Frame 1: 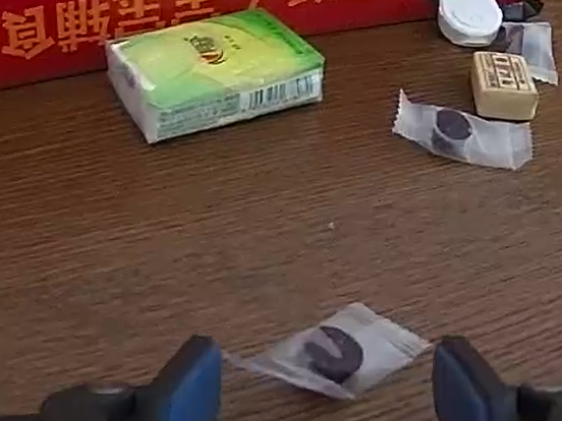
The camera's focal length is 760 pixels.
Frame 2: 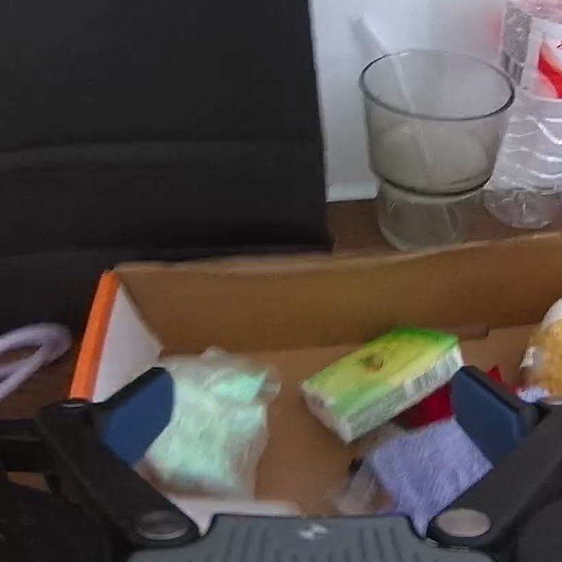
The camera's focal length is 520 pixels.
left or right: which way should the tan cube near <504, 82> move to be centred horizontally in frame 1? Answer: Left.
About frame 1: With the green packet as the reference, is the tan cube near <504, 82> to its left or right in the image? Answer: Right.
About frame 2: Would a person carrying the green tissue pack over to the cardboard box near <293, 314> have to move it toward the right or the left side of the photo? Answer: Left.
